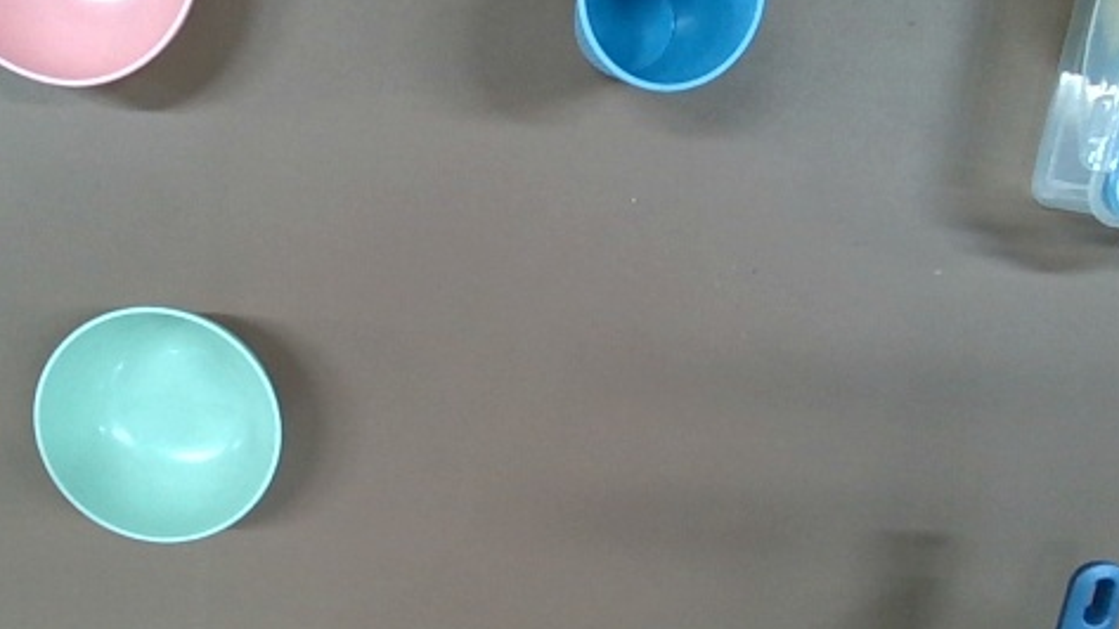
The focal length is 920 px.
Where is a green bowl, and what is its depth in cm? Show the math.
Pixel: (154, 412)
Opposite edges: (34, 425), (280, 425)
Size in pixels = 280 - 34 = 246 px
Real size ~ 13.5 cm
Depth = focal length * real size / size in pixels = 920 * 13.5 / 246 = 50.5 cm
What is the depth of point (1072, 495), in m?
0.59
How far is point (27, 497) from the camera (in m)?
0.57
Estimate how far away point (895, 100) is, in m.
0.52
